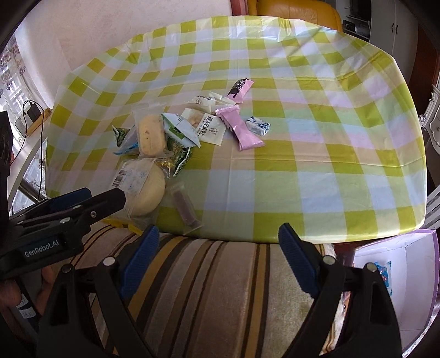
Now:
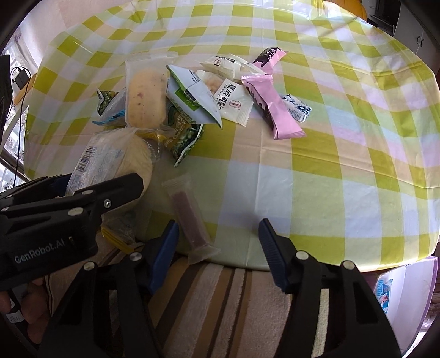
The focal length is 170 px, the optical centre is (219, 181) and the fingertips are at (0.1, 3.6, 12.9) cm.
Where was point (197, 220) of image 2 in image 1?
[189, 208]
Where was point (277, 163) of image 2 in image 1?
[243, 167]
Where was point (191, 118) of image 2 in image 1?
[181, 144]
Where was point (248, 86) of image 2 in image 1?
[220, 116]
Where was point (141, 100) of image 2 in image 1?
[148, 135]
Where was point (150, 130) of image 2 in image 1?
[158, 154]
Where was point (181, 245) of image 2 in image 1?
[178, 225]
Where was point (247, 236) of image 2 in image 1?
[223, 215]
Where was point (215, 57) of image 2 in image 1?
[197, 97]
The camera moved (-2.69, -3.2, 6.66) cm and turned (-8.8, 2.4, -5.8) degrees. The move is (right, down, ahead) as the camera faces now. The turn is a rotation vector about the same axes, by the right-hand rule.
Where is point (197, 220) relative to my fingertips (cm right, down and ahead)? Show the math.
In image 1: (189, 208)
Lens distortion: small
With the camera's turn undone = (189, 208) rotated by (8.8, -2.4, 5.8) degrees = (181, 178)
Shift in y = 178 - 220 = -42 px
Pixels from centre = 178 - 181 = -3 px
Depth = (focal length · move down - pixels from centre · move ahead) / shift = (170 · (-3.2) - (-3) · 6.66) / (-42) = (-544 - (-19.98)) / (-42) = -524.02 / (-42) = 12.5 cm
Right of the camera = (x - centre x) · depth / focal length = (197 - 219) · 12.5 / 170 = -1.6 cm
Down from the camera = (y - centre y) · depth / focal length = (220 - 181) · 12.5 / 170 = 2.9 cm
From the fingertips = (right, down, depth) - fingertips = (-1.6, 2.9, 12.5) - (0.1, 3.6, 12.9) = (-1.7, -0.7, -0.4) cm
Between the fingers? yes
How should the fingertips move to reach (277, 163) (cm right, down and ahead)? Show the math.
In image 1: (243, 167)
Lens distortion: small
With the camera's turn undone = (243, 167) rotated by (8.8, -2.4, 5.8) degrees = (239, 143)
Shift in x = 239 - 277 = -38 px
Pixels from centre = 239 - 219 = 20 px
Depth = (focal length · move right - pixels from centre · move ahead) / shift = (170 · (-2.69) - 20 · 6.66) / (-38) = (-457.3 - 133.2) / (-38) = -590.5 / (-38) = 15.5 cm
Right of the camera ≈ 5.6 cm
Down from the camera ≈ -1.7 cm
From the fingertips = (right, down, depth) - fingertips = (5.6, -1.7, 15.5) - (0.1, 3.6, 12.9) = (5.5, -5.3, 2.6) cm
Between the fingers? no
